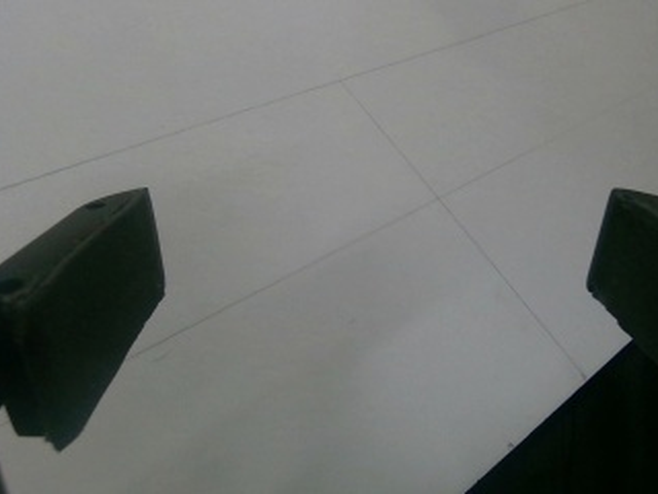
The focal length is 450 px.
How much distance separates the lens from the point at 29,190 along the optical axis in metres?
0.193

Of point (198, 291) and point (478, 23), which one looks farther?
point (478, 23)

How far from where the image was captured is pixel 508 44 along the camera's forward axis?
11.93 inches

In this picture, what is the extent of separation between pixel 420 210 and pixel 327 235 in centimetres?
5.0

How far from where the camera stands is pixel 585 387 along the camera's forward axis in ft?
0.624

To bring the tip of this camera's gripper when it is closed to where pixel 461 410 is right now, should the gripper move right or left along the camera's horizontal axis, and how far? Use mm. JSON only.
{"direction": "right", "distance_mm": 44}

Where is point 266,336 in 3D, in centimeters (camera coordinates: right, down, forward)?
(-2.5, 3.6, 17.9)

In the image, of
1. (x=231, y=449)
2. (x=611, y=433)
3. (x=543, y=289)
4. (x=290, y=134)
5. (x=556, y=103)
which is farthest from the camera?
(x=556, y=103)

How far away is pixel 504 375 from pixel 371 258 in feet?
0.251

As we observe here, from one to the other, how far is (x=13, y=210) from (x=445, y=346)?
188 mm

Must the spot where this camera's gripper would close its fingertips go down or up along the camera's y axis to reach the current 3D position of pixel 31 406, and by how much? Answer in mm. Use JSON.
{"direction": "down", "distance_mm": 26}

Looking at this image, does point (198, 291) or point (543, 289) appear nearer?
point (198, 291)

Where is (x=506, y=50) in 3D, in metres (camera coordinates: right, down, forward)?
(0.122, -0.135, 0.299)

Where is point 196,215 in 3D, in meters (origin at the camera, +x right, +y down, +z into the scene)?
(-0.058, -0.014, 0.200)

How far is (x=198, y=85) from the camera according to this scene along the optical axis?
0.238 meters

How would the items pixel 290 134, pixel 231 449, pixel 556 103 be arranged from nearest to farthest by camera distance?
pixel 231 449 → pixel 290 134 → pixel 556 103

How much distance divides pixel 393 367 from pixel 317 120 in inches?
5.32

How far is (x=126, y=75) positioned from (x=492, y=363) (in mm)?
227

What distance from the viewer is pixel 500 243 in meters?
0.220

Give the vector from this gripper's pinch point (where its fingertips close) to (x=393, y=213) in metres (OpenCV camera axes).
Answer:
(0.023, -0.012, 0.111)

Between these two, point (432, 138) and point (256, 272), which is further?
point (432, 138)

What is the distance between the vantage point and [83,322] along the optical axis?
2.68 inches

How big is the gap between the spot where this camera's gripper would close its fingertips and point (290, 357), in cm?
8.7

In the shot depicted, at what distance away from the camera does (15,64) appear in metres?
0.224

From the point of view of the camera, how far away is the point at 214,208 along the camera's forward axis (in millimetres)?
204

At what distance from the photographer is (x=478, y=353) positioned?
0.190 metres
